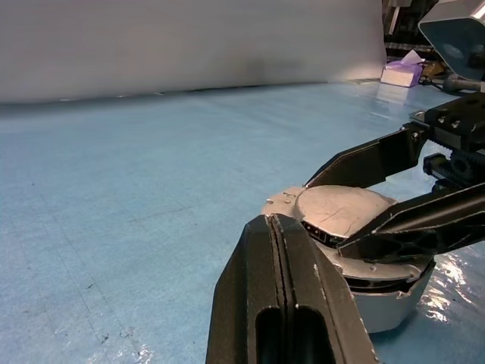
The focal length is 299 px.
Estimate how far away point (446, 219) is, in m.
0.111
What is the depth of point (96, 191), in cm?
25.2
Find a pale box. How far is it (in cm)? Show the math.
Location: (402, 73)
Edges: (386, 64), (421, 72)
Size in pixels = √((421 - 386)² + (72 - 64)²) = 36 px
Physical size ≈ 10.7 cm
Depth = focal length · physical size / size in pixels = 299 · 10.7 / 36 = 88.9 cm
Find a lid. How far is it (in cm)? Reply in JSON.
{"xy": [340, 209], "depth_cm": 14.6}
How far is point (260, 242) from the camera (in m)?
0.078
